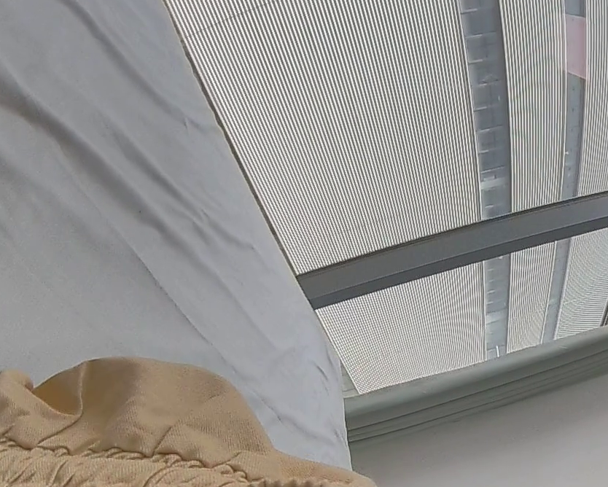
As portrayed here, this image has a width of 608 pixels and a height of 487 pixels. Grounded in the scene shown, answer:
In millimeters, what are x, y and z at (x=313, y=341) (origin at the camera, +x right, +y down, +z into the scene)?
(31, 351, 1338)

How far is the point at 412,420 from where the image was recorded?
1842 mm

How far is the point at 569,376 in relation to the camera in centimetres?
174.7

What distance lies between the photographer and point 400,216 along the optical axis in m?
1.49

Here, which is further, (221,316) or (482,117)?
(482,117)

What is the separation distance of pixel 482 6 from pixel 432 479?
2.15 metres

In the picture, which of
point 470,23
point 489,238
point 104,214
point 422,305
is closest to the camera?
point 104,214

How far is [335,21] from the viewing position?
1087 mm

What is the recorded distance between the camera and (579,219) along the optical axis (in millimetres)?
1354

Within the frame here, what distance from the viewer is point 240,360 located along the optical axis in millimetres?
708

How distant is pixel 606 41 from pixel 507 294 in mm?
1151

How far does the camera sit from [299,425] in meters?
0.89

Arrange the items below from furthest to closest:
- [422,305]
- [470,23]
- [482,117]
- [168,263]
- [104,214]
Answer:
[422,305], [482,117], [470,23], [168,263], [104,214]

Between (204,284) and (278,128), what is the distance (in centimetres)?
74.4

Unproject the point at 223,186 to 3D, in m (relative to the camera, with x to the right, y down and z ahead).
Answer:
(-0.201, -0.145, 0.965)

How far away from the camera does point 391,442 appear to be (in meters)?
1.94

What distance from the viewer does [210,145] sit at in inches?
38.12

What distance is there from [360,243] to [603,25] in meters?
1.25

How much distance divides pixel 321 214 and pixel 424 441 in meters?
1.44

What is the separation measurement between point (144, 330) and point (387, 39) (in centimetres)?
108.2

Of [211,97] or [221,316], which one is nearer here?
[221,316]

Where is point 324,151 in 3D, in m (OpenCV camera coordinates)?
(0.064, -0.319, 1.323)

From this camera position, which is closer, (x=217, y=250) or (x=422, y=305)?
(x=217, y=250)
